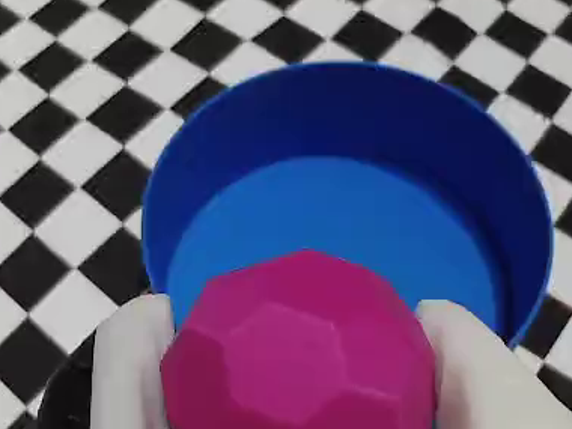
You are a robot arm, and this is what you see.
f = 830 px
Query: How far away does the spot at pixel 148,331 sit from the point where this was shot? (Unit: centimetres) Answer in a sentence.
Result: From the viewpoint of this photo, the spot at pixel 148,331 is 12cm away.
Query: which one closer to camera, the spot at pixel 461,258 or the spot at pixel 498,54? Answer in a sentence.
Result: The spot at pixel 461,258 and the spot at pixel 498,54 differ in depth, and the closer of them is the spot at pixel 461,258.
Query: From the camera's point of view, is the spot at pixel 217,36 or the spot at pixel 237,131 farther away? Answer in a sentence.
Result: Of the spot at pixel 237,131 and the spot at pixel 217,36, the one with the larger depth is the spot at pixel 217,36.
Query: In this picture, how far from the camera is the spot at pixel 50,190? (Unit: centimetres) Answer in a sentence.
Result: The depth of the spot at pixel 50,190 is 25cm.
Query: Could you estimate how far the spot at pixel 331,179 is from the camera? (Unit: centimetres) Answer in a sentence.
Result: The spot at pixel 331,179 sits 25cm from the camera.
Query: Distance of the spot at pixel 217,36 relative to the spot at pixel 498,54? (Unit: centimetres) Answer in a sentence.
Result: Measured in 3D, the distance from the spot at pixel 498,54 to the spot at pixel 217,36 is 10cm.
